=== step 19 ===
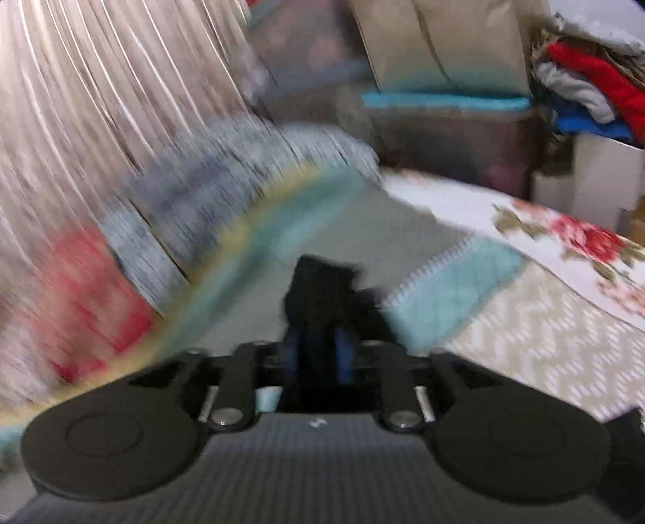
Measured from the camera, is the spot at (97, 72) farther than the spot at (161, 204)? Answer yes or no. Yes
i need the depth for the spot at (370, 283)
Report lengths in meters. Approx. 0.392 m
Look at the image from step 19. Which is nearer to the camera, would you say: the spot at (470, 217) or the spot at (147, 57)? The spot at (470, 217)
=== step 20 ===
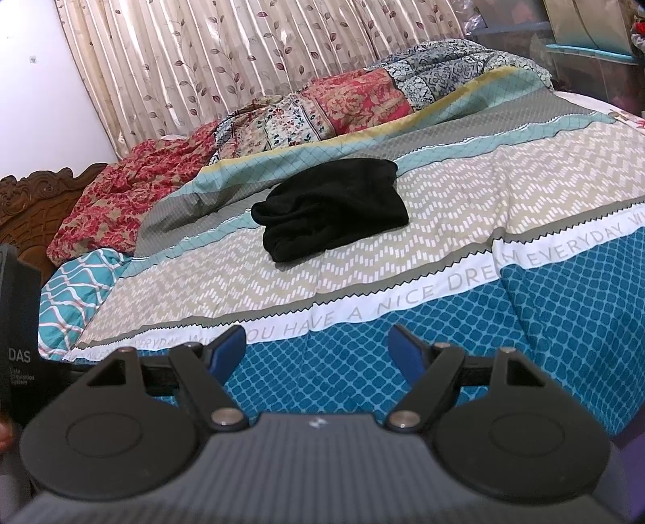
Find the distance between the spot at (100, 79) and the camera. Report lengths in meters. Approx. 1.142 m
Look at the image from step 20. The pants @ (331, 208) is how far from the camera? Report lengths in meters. Approx. 0.433 m
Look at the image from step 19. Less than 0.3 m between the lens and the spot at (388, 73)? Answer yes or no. No
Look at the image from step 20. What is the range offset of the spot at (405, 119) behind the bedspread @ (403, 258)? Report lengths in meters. Approx. 0.304 m
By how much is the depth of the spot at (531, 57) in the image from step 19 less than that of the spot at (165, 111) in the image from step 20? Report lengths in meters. 1.029 m
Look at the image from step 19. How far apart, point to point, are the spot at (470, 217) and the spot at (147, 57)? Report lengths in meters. Approx. 1.170 m
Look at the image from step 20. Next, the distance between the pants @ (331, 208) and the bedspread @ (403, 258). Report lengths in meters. Approx. 0.137 m
